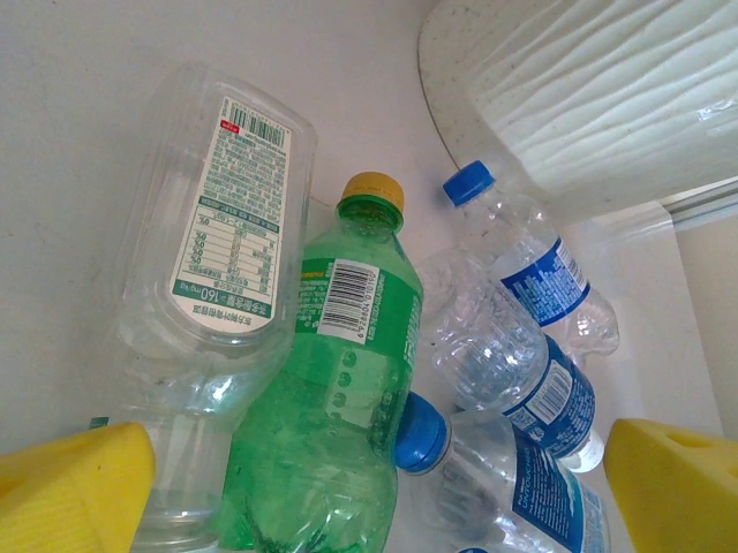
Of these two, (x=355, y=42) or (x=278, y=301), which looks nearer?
(x=278, y=301)

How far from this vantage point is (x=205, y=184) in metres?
0.134

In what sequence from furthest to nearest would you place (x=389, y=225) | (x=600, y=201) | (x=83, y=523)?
(x=600, y=201), (x=389, y=225), (x=83, y=523)

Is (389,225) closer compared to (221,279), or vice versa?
(221,279)

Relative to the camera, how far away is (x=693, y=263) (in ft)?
2.472

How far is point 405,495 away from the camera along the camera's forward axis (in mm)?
223

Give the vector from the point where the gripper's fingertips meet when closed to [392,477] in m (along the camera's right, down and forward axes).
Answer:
(0.006, 0.035, 0.064)

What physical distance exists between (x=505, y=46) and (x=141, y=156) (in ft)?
0.742

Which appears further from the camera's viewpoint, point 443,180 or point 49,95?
point 443,180

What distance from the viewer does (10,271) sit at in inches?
5.68

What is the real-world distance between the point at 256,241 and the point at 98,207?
2.88 inches

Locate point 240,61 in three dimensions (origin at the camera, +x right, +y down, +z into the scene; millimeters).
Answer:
(-66, -110, 231)

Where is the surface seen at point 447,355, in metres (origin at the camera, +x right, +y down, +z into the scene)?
(0.035, 0.036, 0.204)

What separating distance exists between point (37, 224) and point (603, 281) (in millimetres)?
478

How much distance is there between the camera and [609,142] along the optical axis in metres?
0.275

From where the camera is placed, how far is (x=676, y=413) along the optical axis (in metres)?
0.503

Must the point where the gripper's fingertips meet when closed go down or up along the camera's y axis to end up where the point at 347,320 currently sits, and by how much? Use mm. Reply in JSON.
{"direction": "up", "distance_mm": 19}

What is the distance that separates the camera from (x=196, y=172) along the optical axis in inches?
5.28

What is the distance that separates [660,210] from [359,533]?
746 millimetres

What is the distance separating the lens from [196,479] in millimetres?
123

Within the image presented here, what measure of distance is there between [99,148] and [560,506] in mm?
252

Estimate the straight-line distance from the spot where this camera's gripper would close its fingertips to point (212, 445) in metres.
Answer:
0.059

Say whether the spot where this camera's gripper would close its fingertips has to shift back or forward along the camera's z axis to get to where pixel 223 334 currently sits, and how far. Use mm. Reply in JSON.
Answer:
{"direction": "forward", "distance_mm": 32}

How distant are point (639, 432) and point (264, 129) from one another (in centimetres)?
13.6

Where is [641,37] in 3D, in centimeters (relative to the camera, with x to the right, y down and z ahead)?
(14.1, -12.4, 23.3)

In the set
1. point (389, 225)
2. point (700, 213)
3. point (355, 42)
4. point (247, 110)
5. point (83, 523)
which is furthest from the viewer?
point (700, 213)

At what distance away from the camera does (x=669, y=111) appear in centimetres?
24.9
